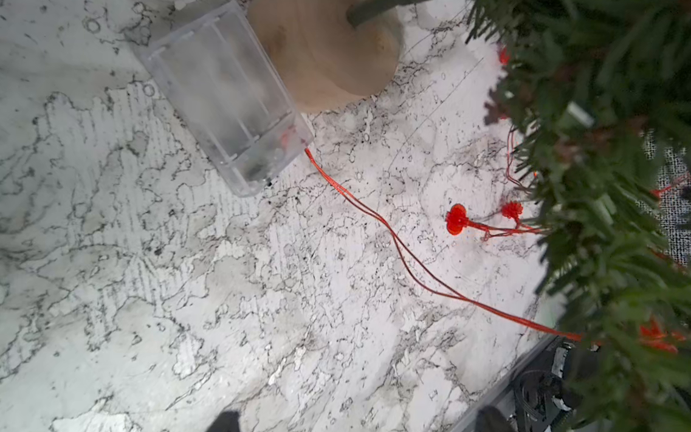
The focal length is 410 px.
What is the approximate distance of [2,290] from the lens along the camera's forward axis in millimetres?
150

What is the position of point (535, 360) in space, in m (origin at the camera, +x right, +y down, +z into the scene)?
(0.207, 0.145, 0.445)

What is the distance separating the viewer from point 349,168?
0.266 metres

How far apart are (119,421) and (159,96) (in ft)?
0.436

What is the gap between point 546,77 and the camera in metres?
0.087

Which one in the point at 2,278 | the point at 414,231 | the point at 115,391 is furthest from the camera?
the point at 414,231

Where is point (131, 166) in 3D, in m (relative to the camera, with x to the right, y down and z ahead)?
(-0.093, -0.021, 0.178)

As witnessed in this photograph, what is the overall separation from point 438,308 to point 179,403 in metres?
0.206

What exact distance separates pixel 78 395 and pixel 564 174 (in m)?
0.187

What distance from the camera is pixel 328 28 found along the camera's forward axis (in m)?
0.192

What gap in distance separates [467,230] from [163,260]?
10.25 inches

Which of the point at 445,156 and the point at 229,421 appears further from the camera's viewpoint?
the point at 445,156

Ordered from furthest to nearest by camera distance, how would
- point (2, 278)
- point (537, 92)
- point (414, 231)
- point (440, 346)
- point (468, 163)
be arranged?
point (468, 163) > point (440, 346) > point (414, 231) > point (2, 278) > point (537, 92)

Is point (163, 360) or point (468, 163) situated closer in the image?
point (163, 360)

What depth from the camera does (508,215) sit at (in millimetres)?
414

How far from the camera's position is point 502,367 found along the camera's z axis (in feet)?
1.326

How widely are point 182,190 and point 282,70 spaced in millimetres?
74

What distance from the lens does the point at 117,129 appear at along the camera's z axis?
0.174 m

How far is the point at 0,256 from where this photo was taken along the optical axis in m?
0.149

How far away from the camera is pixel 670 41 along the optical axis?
7.6cm

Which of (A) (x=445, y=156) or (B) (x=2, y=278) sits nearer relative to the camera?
(B) (x=2, y=278)

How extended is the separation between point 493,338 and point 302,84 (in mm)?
302

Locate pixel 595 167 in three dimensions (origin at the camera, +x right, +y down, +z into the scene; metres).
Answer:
(0.051, -0.009, 0.082)
